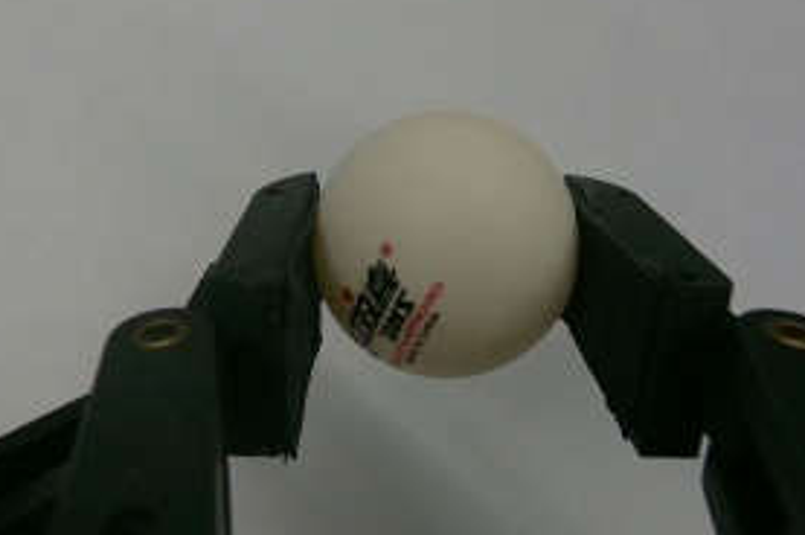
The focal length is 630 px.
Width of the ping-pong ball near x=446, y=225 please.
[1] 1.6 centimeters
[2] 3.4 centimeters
[2] 3.4 centimeters
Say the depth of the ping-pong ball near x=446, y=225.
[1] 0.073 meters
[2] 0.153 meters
[1] 0.073 meters
